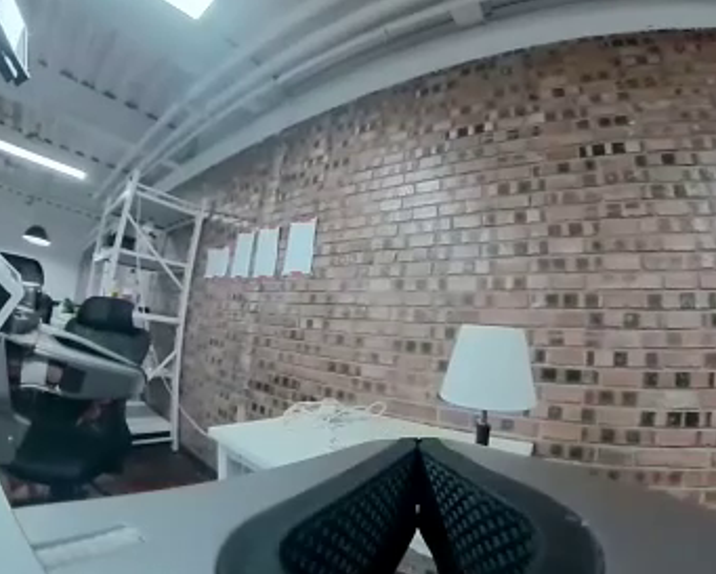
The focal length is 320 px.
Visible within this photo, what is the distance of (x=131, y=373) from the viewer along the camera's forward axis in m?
0.251

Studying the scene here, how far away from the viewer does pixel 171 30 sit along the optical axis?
1.833 meters

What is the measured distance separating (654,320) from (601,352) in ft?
0.635

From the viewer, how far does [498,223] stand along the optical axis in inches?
41.74

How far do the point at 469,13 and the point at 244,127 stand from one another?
6.431ft

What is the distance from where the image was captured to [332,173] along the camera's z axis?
166.6 centimetres

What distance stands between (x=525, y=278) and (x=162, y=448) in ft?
9.206

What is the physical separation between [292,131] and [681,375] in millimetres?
2362

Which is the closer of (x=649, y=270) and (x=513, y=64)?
(x=649, y=270)

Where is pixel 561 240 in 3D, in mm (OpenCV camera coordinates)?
(678, -158, 911)

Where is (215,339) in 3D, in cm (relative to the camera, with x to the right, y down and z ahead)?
(-97.6, 35.2, 210.4)

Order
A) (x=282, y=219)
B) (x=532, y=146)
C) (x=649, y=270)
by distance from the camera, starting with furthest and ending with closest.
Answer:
(x=282, y=219) → (x=532, y=146) → (x=649, y=270)

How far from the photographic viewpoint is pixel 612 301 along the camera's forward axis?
783mm

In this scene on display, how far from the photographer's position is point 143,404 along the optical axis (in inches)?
105.54

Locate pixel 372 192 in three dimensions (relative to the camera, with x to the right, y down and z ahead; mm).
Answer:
(63, -449, 1464)

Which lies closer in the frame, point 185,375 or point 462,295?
point 462,295

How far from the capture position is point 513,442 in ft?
2.891

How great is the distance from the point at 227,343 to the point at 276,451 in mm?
1350

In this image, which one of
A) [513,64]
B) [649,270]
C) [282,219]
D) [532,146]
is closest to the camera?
[649,270]

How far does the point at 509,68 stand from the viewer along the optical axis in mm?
1129

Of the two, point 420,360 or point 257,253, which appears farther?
point 257,253

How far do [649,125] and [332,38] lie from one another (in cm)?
154.2

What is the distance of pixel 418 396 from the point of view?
1.146m
